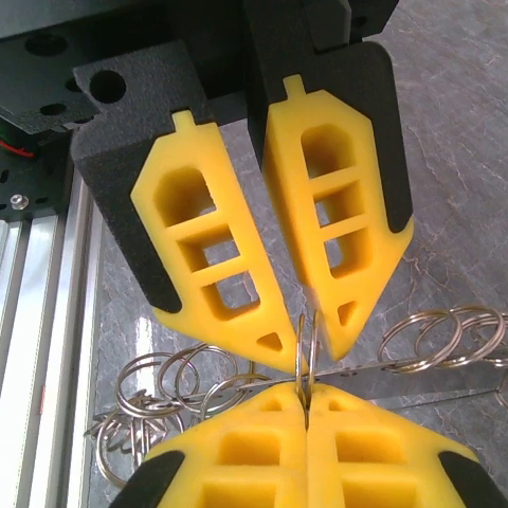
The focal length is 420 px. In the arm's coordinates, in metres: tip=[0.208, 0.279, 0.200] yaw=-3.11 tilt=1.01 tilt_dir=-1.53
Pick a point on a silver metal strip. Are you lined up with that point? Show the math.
Silver metal strip: pixel (7, 478)
Where the gripper would land, going straight down: (317, 468)
Offset right in the picture ~ -0.190 m
Offset up in the picture ~ -0.005 m
Picture right, in the arm's axes = (cos(yaw), sin(yaw)) = (cos(-3.11), sin(-3.11)) = (-1.000, -0.032)
Picture up, in the arm's axes = (-sin(yaw), cos(yaw)) = (0.032, -1.000)
Move = offset right * picture right + offset up * picture up = -0.190 * (-1.000, -0.032) + (-0.005) * (0.032, -1.000) = (0.190, 0.011) m
New position = tip + move = (0.208, 0.279) + (0.190, 0.011) = (0.398, 0.290) m
Length of the move = sqrt(0.190**2 + 0.011**2) = 0.190 m
Lined up (within 0.02 m)? 0.190 >= 0.02, so no
